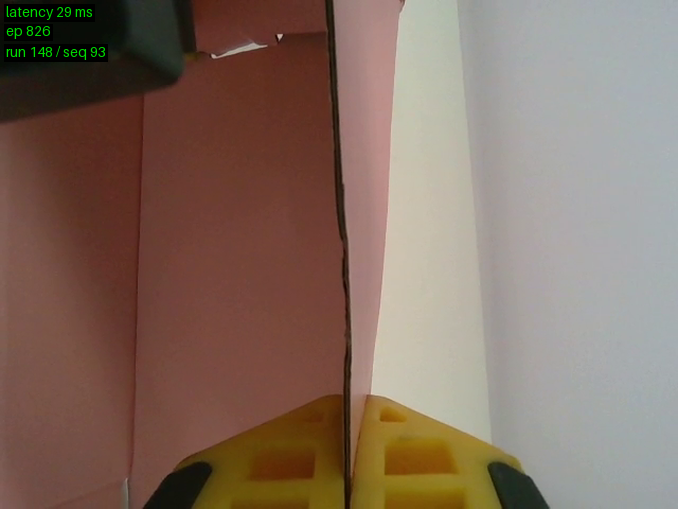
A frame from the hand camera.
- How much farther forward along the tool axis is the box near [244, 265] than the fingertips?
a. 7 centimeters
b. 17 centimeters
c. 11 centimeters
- a.
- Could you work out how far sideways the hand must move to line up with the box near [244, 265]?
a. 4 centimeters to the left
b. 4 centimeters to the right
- a.
